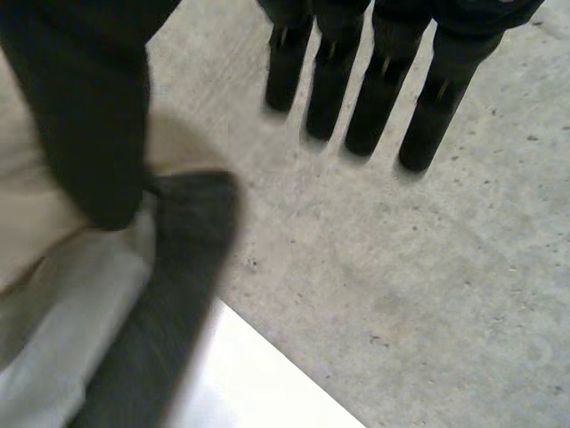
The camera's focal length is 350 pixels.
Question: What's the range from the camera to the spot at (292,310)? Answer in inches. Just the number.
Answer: 20.6

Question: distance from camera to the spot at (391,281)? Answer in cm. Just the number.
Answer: 49.2

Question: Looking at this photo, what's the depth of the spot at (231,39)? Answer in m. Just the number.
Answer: 0.538

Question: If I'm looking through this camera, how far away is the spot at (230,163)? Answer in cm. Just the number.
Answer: 54.2

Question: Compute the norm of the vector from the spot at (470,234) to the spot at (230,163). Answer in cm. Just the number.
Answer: 35.7

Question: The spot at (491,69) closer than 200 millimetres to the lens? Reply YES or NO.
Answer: NO

